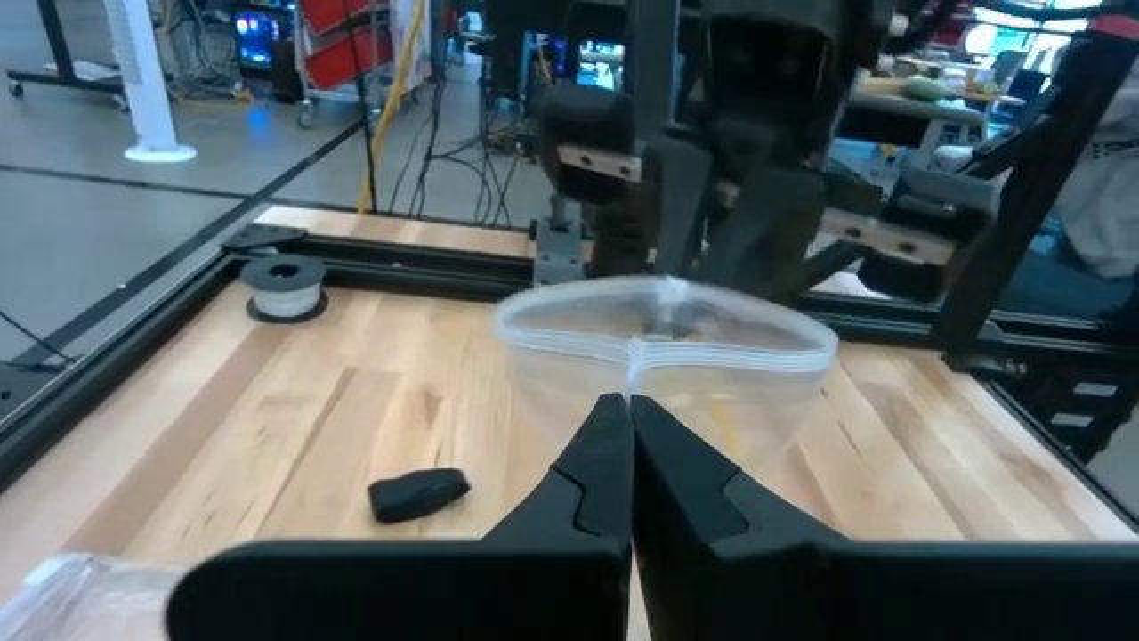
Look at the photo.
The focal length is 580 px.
Operator: Give an estimate of the overall length of the small black block at (413,495).
Robot: ~5.4cm
Operator: the small black block at (413,495) broader than 4cm
Robot: no
Operator: Estimate depth: the small spool at (282,276).
Robot: ~49.8cm
